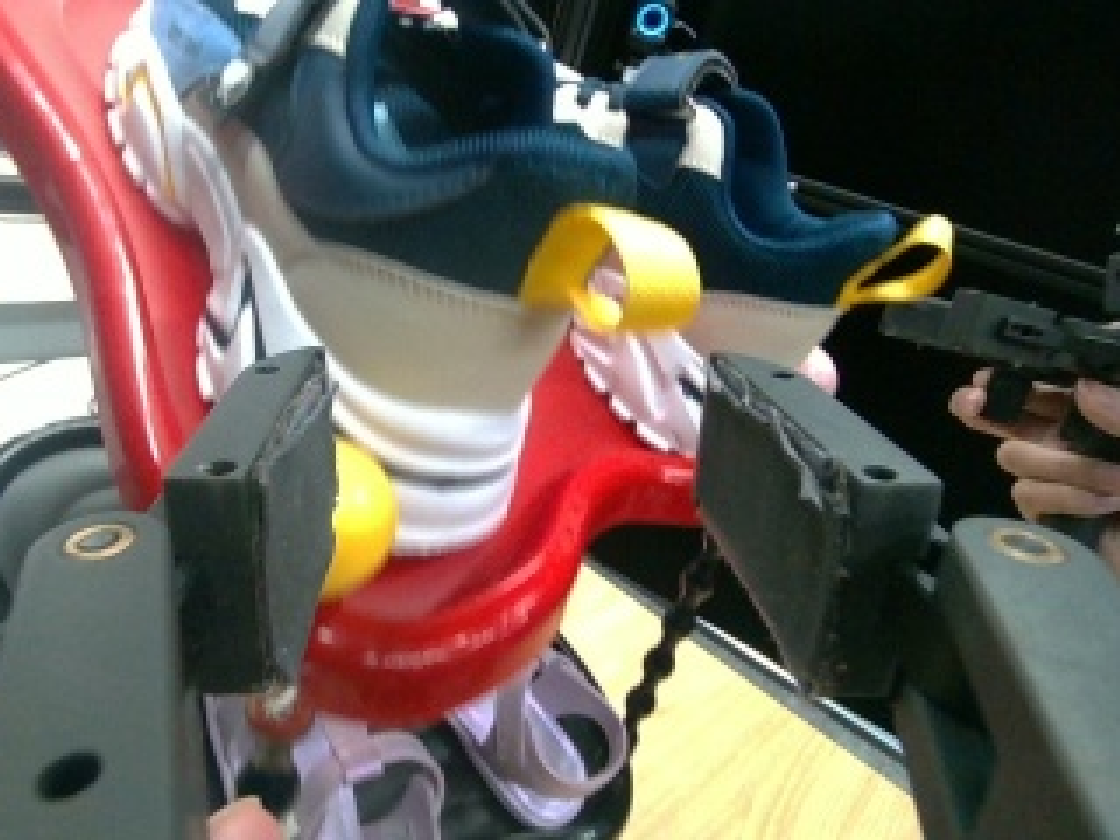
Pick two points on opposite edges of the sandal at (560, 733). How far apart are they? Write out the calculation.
Real size ≈ 7.1 cm
Edges: (487, 782), (606, 703)
Size in the image = √((606 - 487)² + (782 - 703)²) = 143 px
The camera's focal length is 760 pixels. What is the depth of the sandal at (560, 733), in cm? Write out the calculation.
Distance from the camera = focal length · real size / size in the image = 760 · 7.1 / 143 = 37.7 cm
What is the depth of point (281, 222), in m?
0.171
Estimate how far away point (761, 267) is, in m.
0.253
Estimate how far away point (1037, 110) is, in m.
1.040
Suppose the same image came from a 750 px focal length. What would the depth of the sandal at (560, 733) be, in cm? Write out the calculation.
Distance from the camera = focal length · real size / size in the image = 750 · 7.1 / 143 = 37.2 cm
